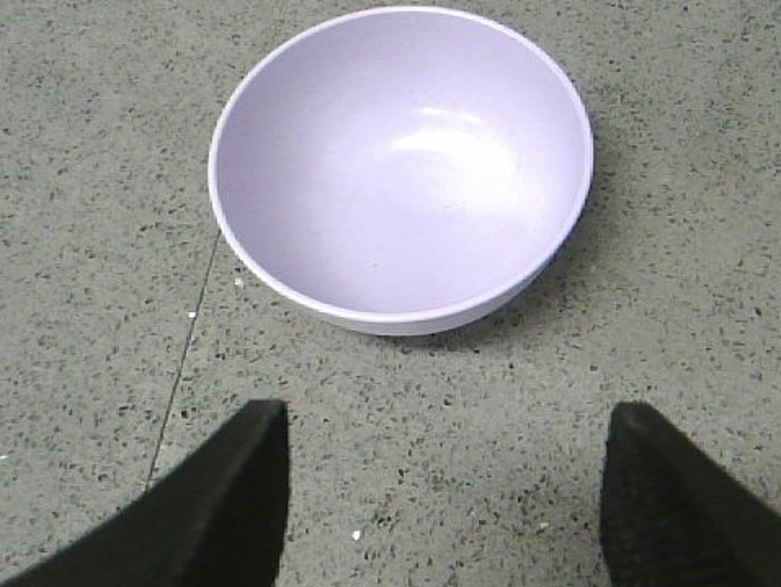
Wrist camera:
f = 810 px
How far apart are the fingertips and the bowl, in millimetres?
230
